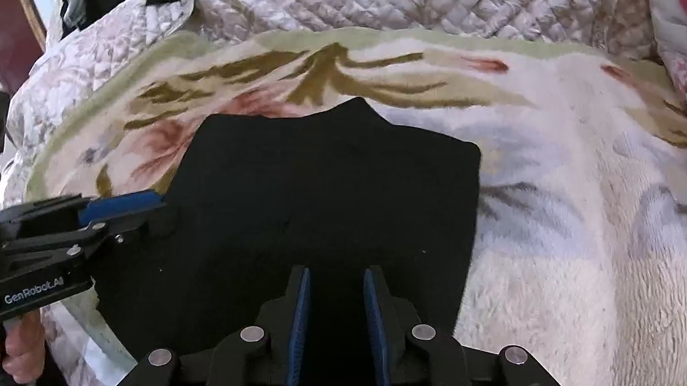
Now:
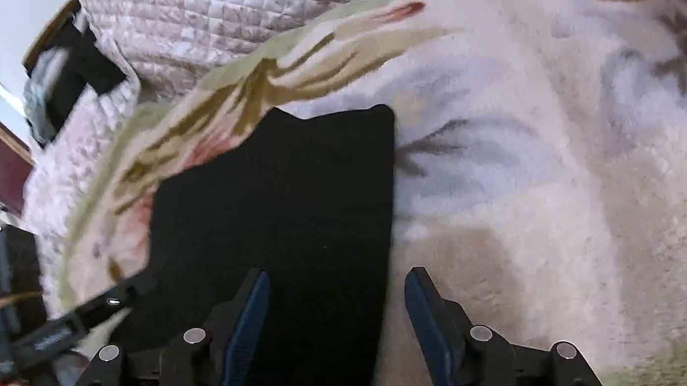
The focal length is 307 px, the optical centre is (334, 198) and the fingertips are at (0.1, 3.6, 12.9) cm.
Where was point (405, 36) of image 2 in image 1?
[493, 90]
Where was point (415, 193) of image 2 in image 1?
[488, 231]
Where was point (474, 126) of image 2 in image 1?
[542, 196]
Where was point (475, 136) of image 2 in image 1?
[542, 204]
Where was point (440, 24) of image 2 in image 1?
[524, 95]
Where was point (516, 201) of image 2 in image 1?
[566, 265]
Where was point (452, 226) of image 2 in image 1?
[516, 267]
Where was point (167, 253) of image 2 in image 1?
[195, 196]
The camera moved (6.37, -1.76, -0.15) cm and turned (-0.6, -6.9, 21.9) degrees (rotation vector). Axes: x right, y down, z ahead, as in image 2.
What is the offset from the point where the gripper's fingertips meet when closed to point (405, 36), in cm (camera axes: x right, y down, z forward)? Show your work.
In image 1: (493, 90)
Lens distortion: too large to triangulate
Estimated depth ≈ 21.8 cm
Right of the camera ≈ 5.7 cm
Down from the camera ≈ -13.1 cm
Offset = (right, down, depth) - fingertips = (5.7, -13.1, 21.8) - (0.1, 3.6, 12.9) = (5.6, -16.7, 8.9) cm
Would the fingertips close on that exact spot? no
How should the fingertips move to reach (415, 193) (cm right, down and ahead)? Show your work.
In image 1: (488, 231)
Lens distortion: too large to triangulate
Estimated depth ≈ 14.3 cm
Right of the camera = (x - centre x) · depth / focal length = (415 - 334) · 14.3 / 307 = 3.8 cm
Down from the camera = (y - centre y) · depth / focal length = (193 - 198) · 14.3 / 307 = -0.2 cm
Offset = (right, down, depth) - fingertips = (3.8, -0.2, 14.3) - (0.1, 3.6, 12.9) = (3.7, -3.8, 1.4) cm
Would the fingertips close on that exact spot? no
